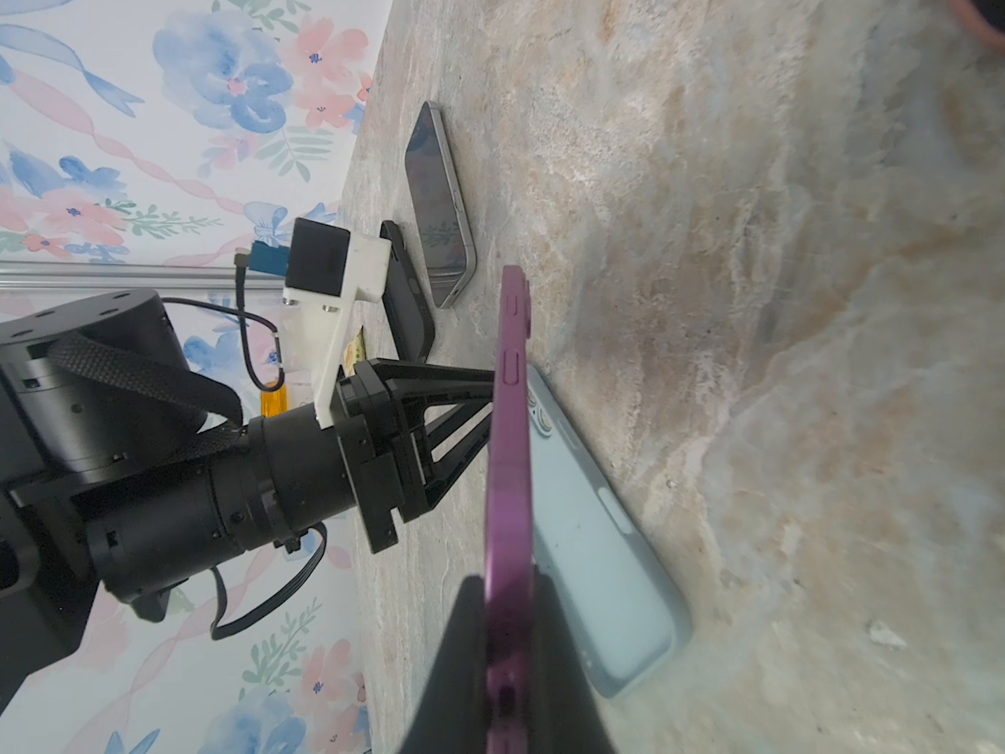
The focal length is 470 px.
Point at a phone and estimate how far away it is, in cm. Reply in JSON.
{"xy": [436, 195], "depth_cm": 37.2}
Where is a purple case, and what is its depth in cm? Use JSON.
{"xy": [510, 428], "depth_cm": 9.4}
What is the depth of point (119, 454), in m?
0.185
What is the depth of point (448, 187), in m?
0.348
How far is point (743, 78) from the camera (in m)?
0.160
